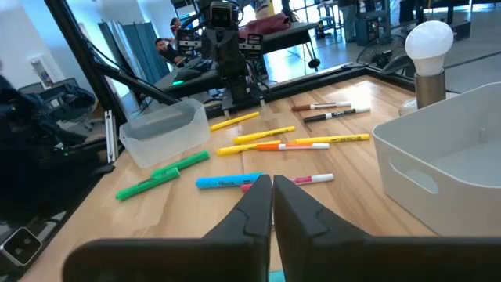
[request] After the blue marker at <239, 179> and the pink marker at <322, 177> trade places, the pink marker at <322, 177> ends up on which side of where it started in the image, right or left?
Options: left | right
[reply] left
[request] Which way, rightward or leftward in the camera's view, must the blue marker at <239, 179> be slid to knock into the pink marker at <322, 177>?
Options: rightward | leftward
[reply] rightward
